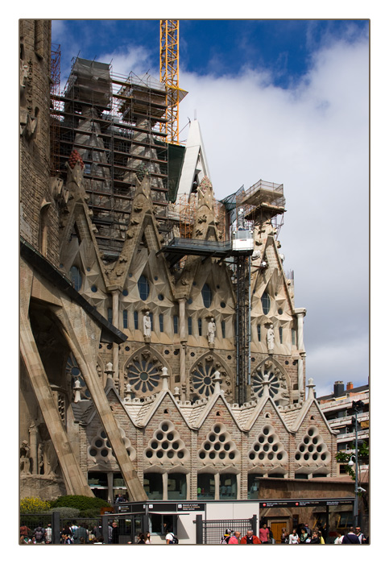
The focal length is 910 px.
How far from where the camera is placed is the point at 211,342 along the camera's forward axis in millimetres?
44938

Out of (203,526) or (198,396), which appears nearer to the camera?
(203,526)

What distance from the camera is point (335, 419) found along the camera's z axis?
58.2 meters

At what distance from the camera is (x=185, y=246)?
44844 mm

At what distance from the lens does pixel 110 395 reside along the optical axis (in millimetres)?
36219

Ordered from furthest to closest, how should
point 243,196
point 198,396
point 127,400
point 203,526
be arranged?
point 243,196 > point 198,396 > point 127,400 > point 203,526

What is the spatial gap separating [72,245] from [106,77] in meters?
12.7

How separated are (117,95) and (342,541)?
37010 mm

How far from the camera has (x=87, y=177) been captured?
4847cm

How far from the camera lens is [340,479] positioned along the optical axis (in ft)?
116

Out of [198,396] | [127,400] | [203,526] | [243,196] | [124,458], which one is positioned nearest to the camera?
[203,526]

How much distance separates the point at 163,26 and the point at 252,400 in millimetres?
24533

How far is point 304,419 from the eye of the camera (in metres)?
39.6

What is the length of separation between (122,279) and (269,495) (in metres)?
13.9

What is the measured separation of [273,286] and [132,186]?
1020 cm

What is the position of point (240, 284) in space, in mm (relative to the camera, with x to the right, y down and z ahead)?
(2327, 102, 46375)

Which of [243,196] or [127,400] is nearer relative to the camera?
[127,400]

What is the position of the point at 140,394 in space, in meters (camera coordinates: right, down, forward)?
(-2.52, 5.24, 42.66)

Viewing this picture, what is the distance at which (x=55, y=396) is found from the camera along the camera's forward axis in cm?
3088

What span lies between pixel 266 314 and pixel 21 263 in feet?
77.3

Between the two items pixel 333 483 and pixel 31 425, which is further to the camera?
pixel 333 483

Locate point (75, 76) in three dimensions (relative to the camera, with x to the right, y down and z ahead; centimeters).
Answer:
(-654, -1125, 5022)

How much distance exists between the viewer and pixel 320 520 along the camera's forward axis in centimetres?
2967
